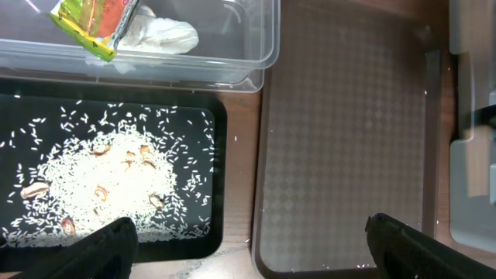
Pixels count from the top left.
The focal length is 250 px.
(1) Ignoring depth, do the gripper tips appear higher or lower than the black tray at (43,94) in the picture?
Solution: lower
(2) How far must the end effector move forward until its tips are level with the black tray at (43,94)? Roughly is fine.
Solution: 8 in
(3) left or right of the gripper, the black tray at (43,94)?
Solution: left
